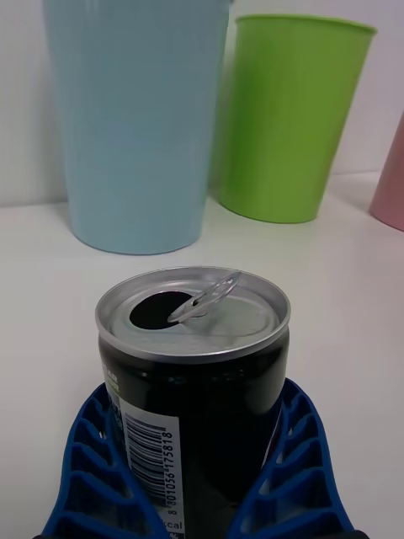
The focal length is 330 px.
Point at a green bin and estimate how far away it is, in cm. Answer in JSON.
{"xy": [290, 98], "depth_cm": 36.6}
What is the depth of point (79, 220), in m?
0.333
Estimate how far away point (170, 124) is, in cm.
27.7
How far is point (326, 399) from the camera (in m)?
0.201
